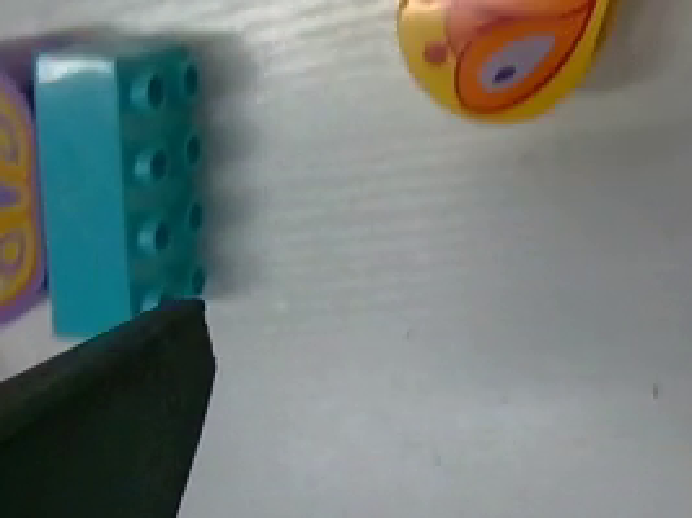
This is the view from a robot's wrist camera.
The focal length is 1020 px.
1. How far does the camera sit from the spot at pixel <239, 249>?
0.256m
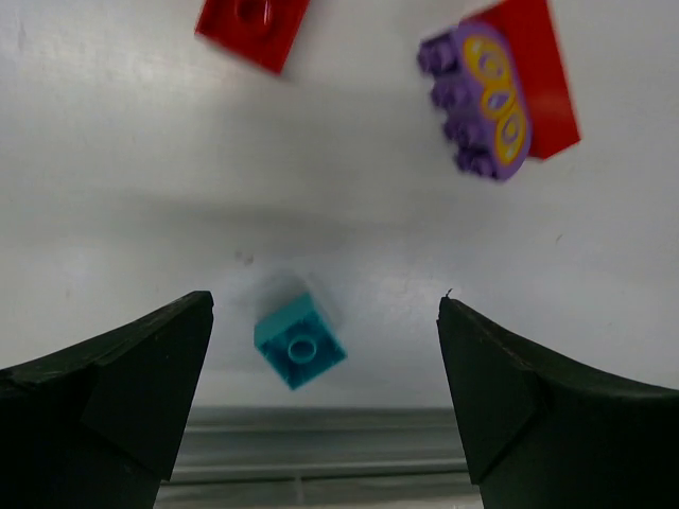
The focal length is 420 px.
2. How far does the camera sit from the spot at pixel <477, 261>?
0.217m
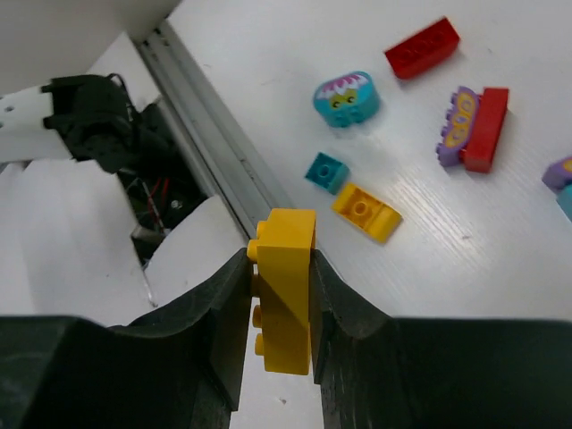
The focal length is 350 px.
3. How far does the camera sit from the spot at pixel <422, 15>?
0.364m
